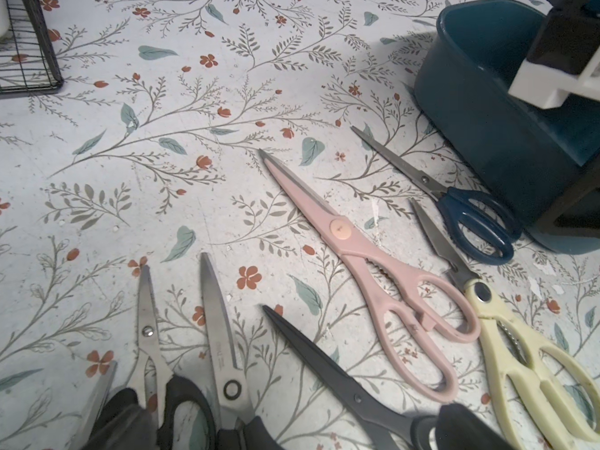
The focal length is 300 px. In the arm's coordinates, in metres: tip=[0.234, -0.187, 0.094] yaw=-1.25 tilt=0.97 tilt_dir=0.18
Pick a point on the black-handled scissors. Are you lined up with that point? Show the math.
Black-handled scissors: at (382, 422)
Spot straight below the gripper: (263, 419)
Gap right in the picture ≈ 0.070 m
Gap up in the picture ≈ -0.001 m
Picture right, in the arm's axes = (cos(yaw), sin(yaw)) = (cos(-1.25), sin(-1.25)) = (0.315, -0.949)
Picture up, in the arm's axes = (-sin(yaw), cos(yaw)) = (0.949, 0.315)
Move = gap right × picture right + gap up × picture up = 0.070 × (0.315, -0.949) + (-0.001) × (0.949, 0.315) = (0.021, -0.067) m
New position = tip + move = (0.234, -0.187) + (0.021, -0.067) = (0.255, -0.254) m
Length of the move = √(0.021² + (-0.067)²) = 0.070 m
Lined up (within 0.02 m)? 0.070 ≥ 0.02, so no
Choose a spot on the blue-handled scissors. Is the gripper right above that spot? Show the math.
Blue-handled scissors: at (460, 213)
Spot straight below the gripper: (263, 419)
Gap right in the picture ≈ 0.161 m
Gap up in the picture ≈ 0.144 m
Picture right, in the arm's axes = (cos(yaw), sin(yaw)) = (cos(-1.25), sin(-1.25)) = (0.315, -0.949)
Picture up, in the arm's axes = (-sin(yaw), cos(yaw)) = (0.949, 0.315)
Move = gap right × picture right + gap up × picture up = 0.161 × (0.315, -0.949) + 0.144 × (0.949, 0.315) = (0.187, -0.107) m
New position = tip + move = (0.234, -0.187) + (0.187, -0.107) = (0.421, -0.294) m
Length of the move = √(0.187² + (-0.107)²) = 0.215 m
Lined up (within 0.02 m)? 0.215 ≥ 0.02, so no
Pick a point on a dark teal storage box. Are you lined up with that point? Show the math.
Dark teal storage box: at (526, 148)
Spot straight below the gripper: (263, 419)
Gap right in the picture ≈ 0.194 m
Gap up in the picture ≈ 0.176 m
Picture right, in the arm's axes = (cos(yaw), sin(yaw)) = (cos(-1.25), sin(-1.25)) = (0.315, -0.949)
Picture up, in the arm's axes = (-sin(yaw), cos(yaw)) = (0.949, 0.315)
Move = gap right × picture right + gap up × picture up = 0.194 × (0.315, -0.949) + 0.176 × (0.949, 0.315) = (0.228, -0.129) m
New position = tip + move = (0.234, -0.187) + (0.228, -0.129) = (0.462, -0.316) m
Length of the move = √(0.228² + (-0.129)²) = 0.262 m
Lined up (within 0.02 m)? 0.262 ≥ 0.02, so no
